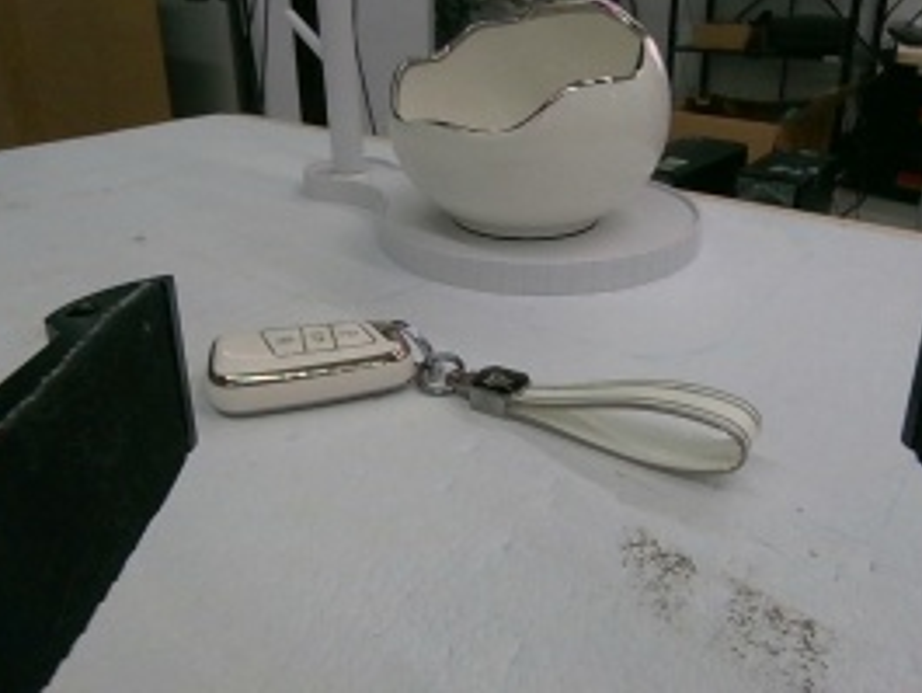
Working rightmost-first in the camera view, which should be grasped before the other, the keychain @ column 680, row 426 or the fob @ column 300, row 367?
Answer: the keychain
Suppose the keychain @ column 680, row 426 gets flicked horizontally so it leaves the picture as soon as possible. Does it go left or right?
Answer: right
